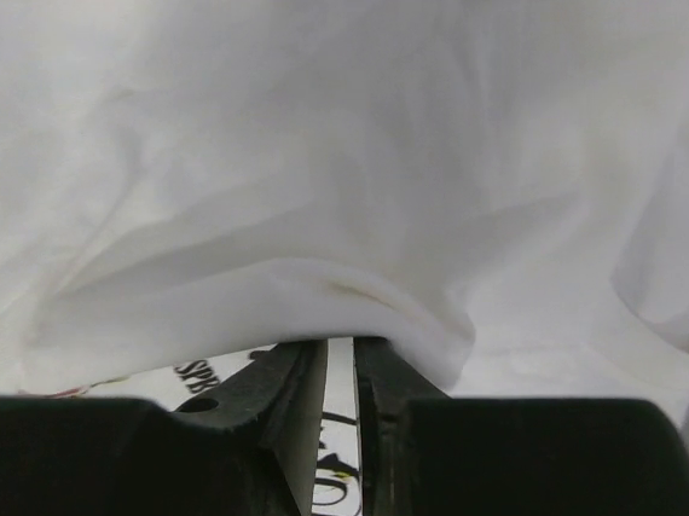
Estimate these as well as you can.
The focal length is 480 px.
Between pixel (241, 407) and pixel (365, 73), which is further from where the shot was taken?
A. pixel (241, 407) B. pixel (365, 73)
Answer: B
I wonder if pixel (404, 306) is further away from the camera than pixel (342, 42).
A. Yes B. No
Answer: A
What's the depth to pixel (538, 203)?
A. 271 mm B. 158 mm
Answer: B
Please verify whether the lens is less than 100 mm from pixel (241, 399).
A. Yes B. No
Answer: A
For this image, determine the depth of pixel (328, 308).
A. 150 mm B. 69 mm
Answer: A
